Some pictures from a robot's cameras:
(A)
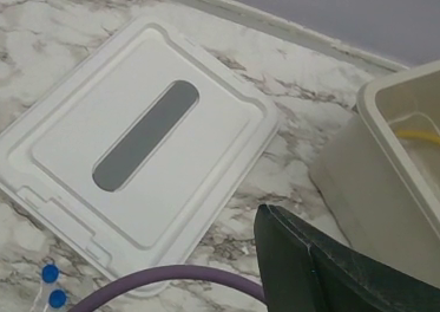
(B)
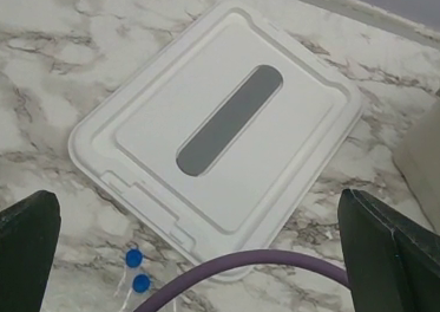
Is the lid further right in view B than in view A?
yes
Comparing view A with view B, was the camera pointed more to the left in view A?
no
